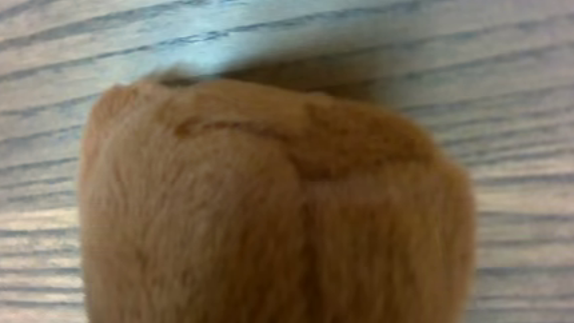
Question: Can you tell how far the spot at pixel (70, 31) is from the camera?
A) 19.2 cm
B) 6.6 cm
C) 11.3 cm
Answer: C) 11.3 cm

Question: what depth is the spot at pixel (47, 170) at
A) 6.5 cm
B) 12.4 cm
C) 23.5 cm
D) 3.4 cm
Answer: B) 12.4 cm

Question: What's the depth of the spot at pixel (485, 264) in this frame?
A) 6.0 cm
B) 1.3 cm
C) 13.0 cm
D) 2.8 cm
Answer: C) 13.0 cm

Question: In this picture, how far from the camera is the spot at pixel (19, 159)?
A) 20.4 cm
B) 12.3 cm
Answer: B) 12.3 cm

